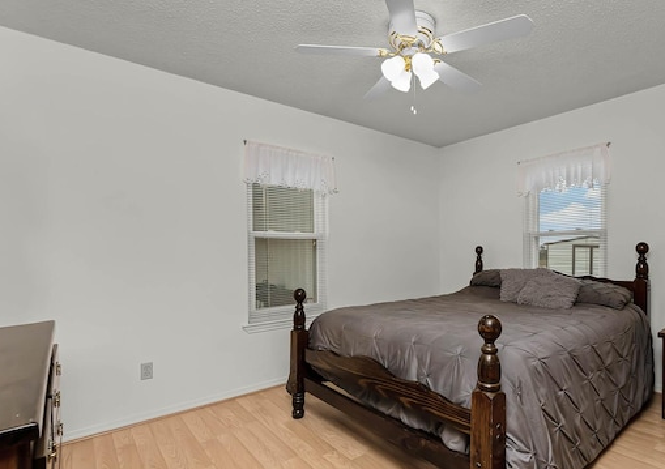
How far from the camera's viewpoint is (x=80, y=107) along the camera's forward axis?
2654mm

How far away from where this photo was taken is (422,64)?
184cm

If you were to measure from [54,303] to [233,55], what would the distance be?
191cm

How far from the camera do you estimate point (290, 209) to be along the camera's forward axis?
360cm

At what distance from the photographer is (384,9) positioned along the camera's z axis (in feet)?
6.78

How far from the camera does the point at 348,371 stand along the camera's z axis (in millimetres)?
2290

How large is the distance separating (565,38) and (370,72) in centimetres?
124

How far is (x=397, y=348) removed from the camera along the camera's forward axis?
6.68 ft

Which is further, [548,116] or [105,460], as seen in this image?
[548,116]

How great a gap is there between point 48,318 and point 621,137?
439cm

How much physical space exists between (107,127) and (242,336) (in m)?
1.77

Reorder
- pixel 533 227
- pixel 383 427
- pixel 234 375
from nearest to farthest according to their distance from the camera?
pixel 383 427 < pixel 234 375 < pixel 533 227

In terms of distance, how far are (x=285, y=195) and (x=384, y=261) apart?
1319 mm

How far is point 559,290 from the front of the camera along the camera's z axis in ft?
9.35

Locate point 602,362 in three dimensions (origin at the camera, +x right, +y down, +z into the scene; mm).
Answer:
(1565, 740, 2097)

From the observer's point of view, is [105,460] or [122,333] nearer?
[105,460]

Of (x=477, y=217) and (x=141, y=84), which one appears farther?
(x=477, y=217)

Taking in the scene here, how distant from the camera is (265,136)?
11.2 ft

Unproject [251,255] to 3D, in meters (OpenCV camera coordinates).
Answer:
(-0.66, 0.18, 3.32)

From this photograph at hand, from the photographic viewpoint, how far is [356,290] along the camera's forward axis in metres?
3.92

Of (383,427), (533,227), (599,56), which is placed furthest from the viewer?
(533,227)

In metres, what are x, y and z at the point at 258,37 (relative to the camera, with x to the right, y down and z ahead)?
(-0.43, -1.16, 2.42)

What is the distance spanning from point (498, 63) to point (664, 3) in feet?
2.97
